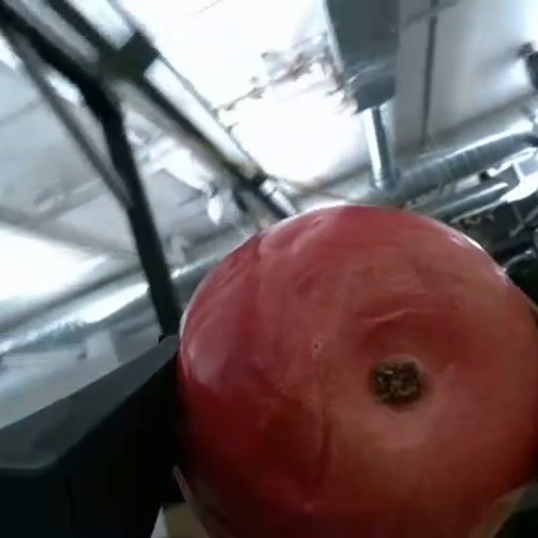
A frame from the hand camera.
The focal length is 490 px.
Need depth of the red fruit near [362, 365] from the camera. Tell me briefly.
Seen from the camera, the red fruit near [362, 365] lies at a depth of 3.0 inches.
